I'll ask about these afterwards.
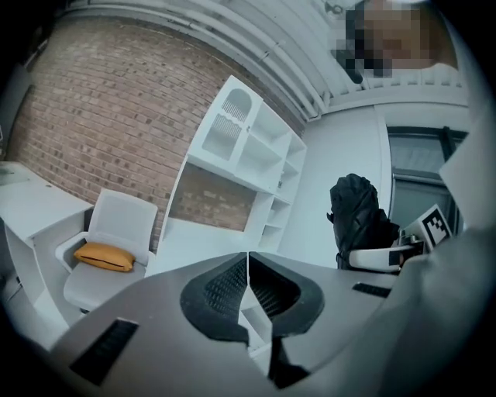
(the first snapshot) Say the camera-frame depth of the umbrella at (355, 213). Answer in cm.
Roughly 12.8 cm.
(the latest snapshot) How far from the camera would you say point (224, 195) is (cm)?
Estimated at 103.4 cm.
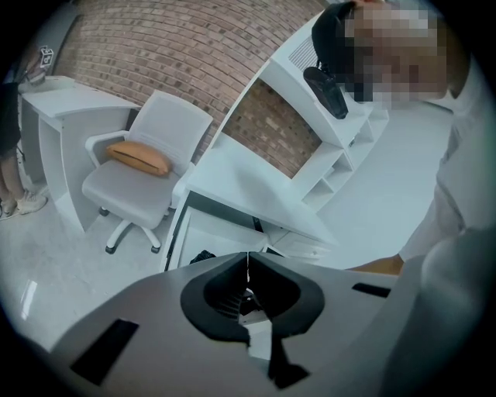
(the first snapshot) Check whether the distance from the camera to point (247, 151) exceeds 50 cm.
Yes
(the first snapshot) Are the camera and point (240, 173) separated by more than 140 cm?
No
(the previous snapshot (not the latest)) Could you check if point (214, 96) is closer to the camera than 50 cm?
No
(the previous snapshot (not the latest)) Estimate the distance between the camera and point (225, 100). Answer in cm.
61.5 cm, roughly.
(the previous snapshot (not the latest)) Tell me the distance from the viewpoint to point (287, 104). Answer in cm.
I'd say 130.2 cm.
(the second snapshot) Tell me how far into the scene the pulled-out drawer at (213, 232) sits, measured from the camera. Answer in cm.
I'd say 42.2 cm.
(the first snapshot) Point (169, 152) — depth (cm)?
That's 73.2 cm.
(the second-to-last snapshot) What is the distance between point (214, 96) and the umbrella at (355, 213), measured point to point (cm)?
I'd say 124.5 cm.
